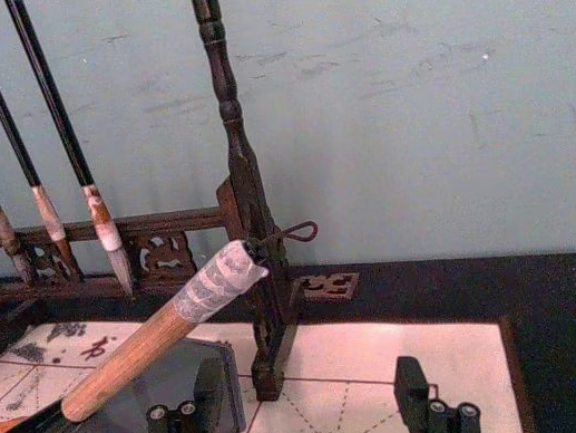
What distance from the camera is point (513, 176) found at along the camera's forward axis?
1.080 ft

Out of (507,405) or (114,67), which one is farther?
(114,67)

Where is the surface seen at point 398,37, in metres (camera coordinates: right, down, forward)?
(0.077, -0.125, 0.310)

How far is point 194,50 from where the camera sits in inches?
13.85

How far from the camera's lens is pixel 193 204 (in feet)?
1.37

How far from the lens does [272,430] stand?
0.785 ft

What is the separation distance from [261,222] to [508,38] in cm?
20.6

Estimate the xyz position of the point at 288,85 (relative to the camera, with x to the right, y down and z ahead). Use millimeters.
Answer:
(0, -101, 343)

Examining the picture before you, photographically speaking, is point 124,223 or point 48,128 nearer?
point 124,223

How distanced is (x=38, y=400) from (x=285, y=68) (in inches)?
11.87

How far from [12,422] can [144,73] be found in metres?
0.28

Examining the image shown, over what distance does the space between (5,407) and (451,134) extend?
1.245 feet

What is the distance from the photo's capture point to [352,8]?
0.31 meters

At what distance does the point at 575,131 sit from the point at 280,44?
8.65 inches

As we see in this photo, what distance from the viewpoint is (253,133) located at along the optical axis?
1.206 ft

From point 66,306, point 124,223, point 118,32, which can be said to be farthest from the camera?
point 66,306

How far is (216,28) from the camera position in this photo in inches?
8.91

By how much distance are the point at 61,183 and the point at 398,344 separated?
36.1 cm

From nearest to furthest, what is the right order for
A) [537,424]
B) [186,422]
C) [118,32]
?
[186,422] < [537,424] < [118,32]

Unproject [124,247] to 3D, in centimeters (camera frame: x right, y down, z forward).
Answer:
(-11.0, 2.1, 29.5)

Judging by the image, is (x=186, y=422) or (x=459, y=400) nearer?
(x=186, y=422)

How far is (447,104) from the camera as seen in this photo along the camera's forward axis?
1.051ft

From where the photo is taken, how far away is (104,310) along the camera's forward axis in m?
0.39
